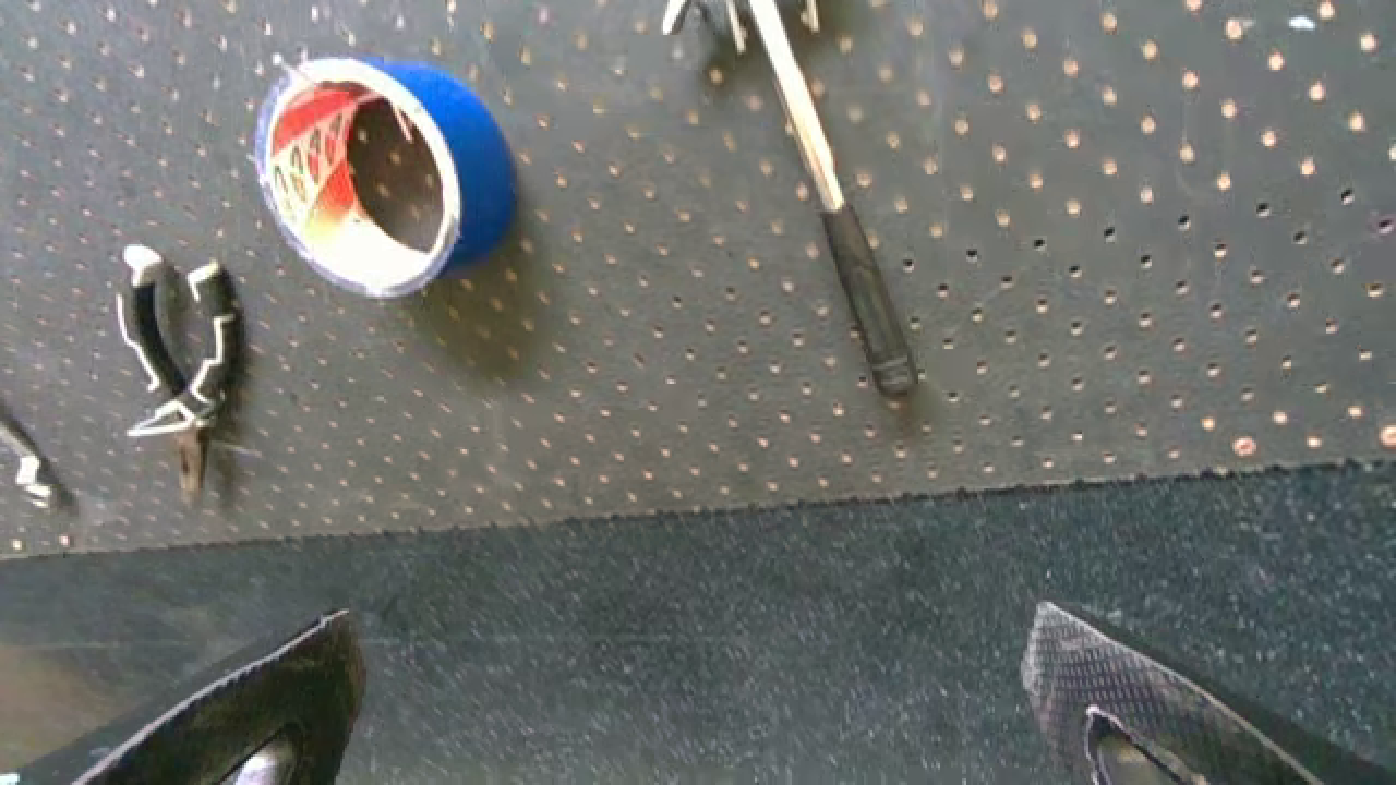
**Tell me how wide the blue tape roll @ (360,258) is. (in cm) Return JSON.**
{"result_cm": 10.4}

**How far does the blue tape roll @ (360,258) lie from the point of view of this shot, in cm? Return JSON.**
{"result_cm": 33.0}

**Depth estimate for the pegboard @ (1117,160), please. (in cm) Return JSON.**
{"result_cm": 26.7}

